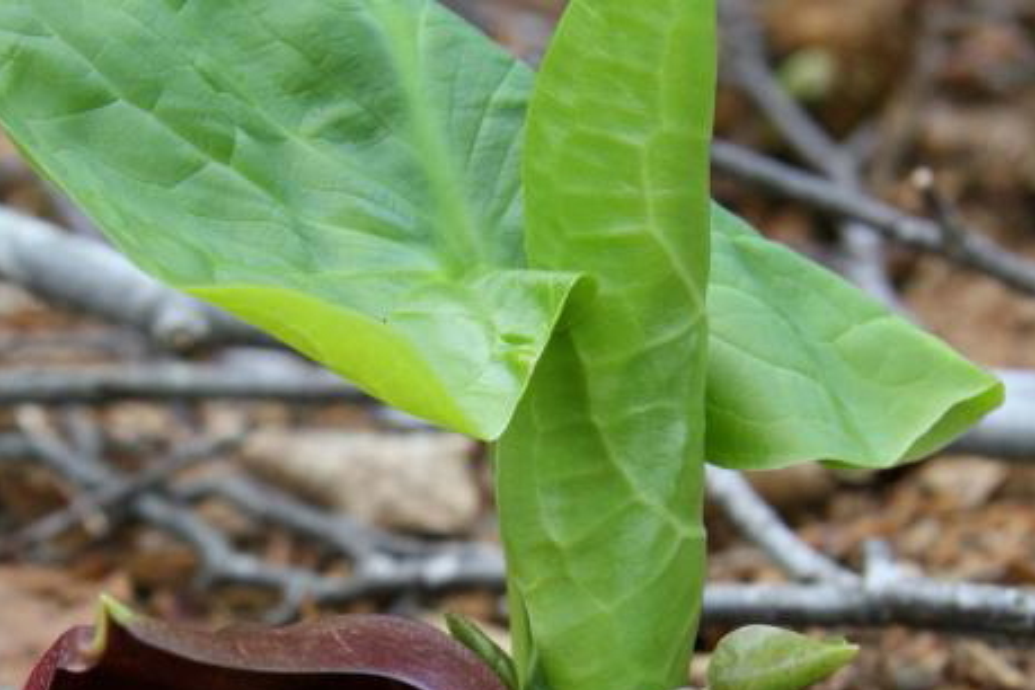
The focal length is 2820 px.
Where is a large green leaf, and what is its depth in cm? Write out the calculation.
Position in the image: (821, 366)
Endpoints: (706, 307), (959, 434)
Apparent span = √((959 − 706)² + (434 − 307)²) = 283 px
True span ≈ 2.5 cm
Depth = focal length × true span / apparent span = 2820 × 2.5 / 283 = 24.9 cm
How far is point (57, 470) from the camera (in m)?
0.44
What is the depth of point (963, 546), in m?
0.39
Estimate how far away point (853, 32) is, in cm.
53.8
